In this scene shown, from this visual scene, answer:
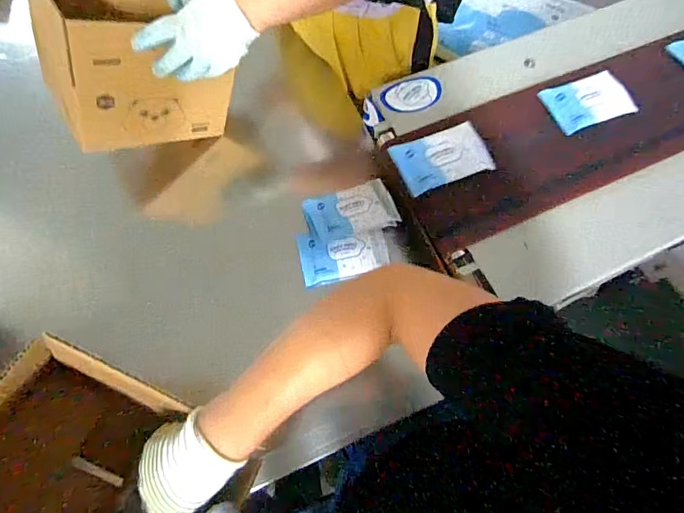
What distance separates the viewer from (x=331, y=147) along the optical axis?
101.8 cm

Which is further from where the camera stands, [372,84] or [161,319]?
[161,319]

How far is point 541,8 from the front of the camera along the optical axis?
122.0 centimetres

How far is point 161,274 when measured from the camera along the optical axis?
1.01 meters

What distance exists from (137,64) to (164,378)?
2.460 ft

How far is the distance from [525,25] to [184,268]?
1160mm

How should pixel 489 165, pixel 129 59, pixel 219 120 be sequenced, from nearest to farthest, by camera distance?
pixel 129 59 < pixel 489 165 < pixel 219 120

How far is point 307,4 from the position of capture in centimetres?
54.9

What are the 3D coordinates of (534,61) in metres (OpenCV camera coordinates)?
(0.344, -0.349, 0.738)

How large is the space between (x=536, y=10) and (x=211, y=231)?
1.13m

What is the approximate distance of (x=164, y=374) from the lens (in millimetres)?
1026

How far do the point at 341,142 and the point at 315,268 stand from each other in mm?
482

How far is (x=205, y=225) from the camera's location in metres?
1.01

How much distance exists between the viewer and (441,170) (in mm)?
598

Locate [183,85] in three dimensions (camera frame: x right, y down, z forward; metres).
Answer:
(-0.239, -0.258, 0.620)

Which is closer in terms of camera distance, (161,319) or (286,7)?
(286,7)

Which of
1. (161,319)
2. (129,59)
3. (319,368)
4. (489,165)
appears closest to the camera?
(319,368)

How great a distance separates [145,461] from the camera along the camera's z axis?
15.18 inches

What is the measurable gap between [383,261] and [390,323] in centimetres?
30.5

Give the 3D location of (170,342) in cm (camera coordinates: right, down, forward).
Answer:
(-42.3, 21.3, 101.8)

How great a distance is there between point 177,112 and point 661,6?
3.530 feet

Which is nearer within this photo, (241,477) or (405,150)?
(241,477)

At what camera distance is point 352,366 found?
350 millimetres
